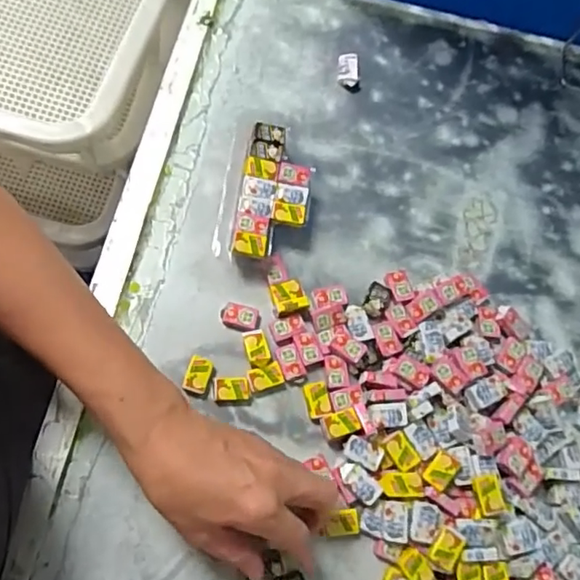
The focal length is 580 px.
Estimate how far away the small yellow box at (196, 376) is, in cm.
43.4
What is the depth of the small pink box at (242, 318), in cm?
45.0
